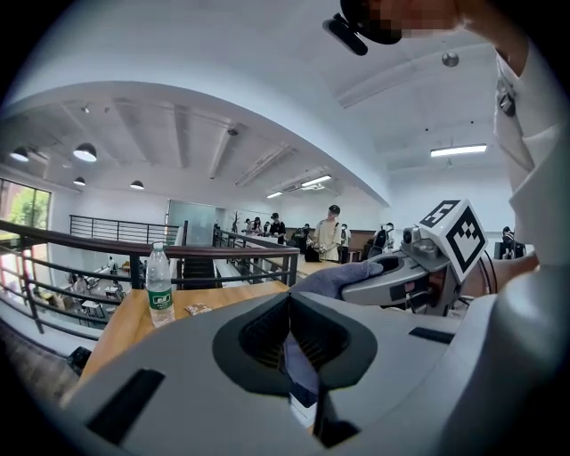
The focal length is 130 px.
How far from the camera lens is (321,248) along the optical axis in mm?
2102

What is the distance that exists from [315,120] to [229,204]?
492.2cm

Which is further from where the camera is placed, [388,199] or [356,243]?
[356,243]

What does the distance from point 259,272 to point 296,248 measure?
1047 millimetres

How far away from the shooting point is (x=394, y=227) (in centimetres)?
311.8

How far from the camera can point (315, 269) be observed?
1.522 meters

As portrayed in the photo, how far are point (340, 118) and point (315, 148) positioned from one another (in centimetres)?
110.2

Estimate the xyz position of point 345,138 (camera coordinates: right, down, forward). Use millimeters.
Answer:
(943, -1403, 1798)

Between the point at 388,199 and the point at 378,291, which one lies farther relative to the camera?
the point at 388,199

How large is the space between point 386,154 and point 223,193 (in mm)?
5863

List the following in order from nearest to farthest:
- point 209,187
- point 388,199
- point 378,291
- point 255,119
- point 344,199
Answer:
point 378,291 < point 255,119 < point 388,199 < point 344,199 < point 209,187

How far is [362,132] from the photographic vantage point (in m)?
2.201

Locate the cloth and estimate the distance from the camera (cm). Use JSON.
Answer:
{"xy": [343, 276], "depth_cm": 15.1}

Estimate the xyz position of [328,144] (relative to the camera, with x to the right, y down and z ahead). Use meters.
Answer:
(0.542, -1.046, 1.507)

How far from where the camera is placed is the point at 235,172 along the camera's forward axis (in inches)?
194.48

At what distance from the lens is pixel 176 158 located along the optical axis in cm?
359.1

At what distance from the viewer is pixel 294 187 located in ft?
15.686

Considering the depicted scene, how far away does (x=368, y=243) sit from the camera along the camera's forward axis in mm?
3811
